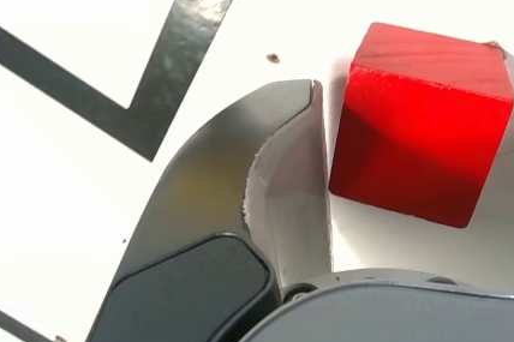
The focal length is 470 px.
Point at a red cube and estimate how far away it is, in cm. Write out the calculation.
Pixel: (430, 97)
Endpoints: (344, 104), (498, 142)
Span in pixels = √((498 - 344)² + (142 - 104)²) = 159 px
True span ≈ 3.8 cm
Depth = focal length × true span / span in pixels = 470 × 3.8 / 159 = 11.2 cm
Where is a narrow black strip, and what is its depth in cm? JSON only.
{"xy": [0, 319], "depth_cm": 28.4}
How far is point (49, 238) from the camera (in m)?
0.235
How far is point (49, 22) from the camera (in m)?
0.175
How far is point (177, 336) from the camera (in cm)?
6.1
